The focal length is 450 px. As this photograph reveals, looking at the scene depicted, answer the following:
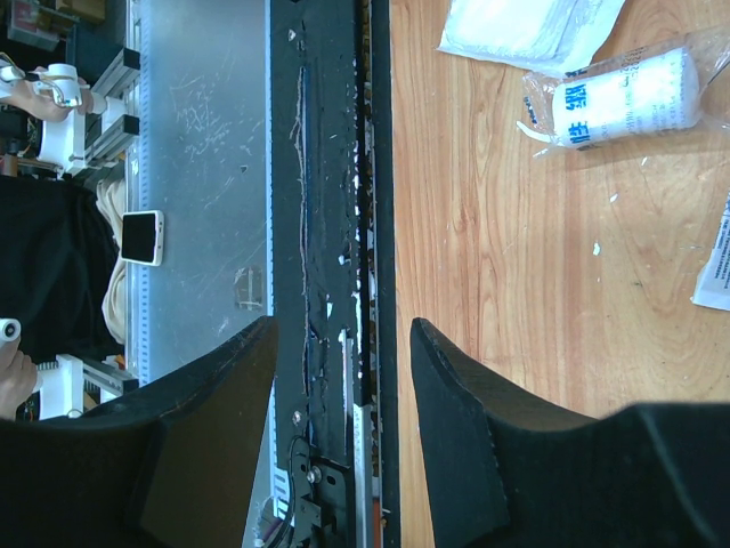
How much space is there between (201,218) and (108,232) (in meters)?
0.715

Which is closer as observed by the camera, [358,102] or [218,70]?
[358,102]

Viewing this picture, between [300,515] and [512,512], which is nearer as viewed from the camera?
[512,512]

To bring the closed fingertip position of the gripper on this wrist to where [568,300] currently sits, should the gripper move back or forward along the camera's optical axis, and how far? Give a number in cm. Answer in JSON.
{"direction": "forward", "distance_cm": 8.6}

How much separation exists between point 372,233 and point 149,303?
459mm

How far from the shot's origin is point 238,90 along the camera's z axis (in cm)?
48.5

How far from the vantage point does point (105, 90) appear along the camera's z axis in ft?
2.608

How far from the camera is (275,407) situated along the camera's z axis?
42.4cm

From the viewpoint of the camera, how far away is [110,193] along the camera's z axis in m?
0.952

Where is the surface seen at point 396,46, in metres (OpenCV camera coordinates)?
(0.026, -0.166, 0.326)

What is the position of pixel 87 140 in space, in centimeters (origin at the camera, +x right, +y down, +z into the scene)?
(-55.7, -26.4, 89.2)

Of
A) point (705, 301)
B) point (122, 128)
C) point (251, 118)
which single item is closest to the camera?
point (705, 301)

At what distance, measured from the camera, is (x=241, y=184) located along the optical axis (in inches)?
18.84

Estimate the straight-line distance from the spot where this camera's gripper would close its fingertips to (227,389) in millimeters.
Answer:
57

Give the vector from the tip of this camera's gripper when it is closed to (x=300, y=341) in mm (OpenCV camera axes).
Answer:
(-49, 44, 251)

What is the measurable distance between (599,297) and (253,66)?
405 millimetres

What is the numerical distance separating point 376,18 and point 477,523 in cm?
36.8

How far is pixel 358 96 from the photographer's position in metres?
0.358

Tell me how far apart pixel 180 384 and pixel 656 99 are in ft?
0.678

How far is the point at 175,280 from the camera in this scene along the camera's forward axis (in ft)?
1.971

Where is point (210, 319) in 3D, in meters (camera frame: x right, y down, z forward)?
(-0.180, 0.057, 0.528)

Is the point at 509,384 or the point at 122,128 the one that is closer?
the point at 509,384

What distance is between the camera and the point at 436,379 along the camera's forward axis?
10.0 centimetres

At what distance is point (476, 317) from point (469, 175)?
0.090 meters

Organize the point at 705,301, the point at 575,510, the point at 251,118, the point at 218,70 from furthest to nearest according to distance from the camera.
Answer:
the point at 218,70 > the point at 251,118 > the point at 705,301 > the point at 575,510

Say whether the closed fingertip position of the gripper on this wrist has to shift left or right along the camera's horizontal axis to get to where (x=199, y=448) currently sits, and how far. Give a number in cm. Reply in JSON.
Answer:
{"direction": "left", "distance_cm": 2.3}

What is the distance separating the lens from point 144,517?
0.212 ft
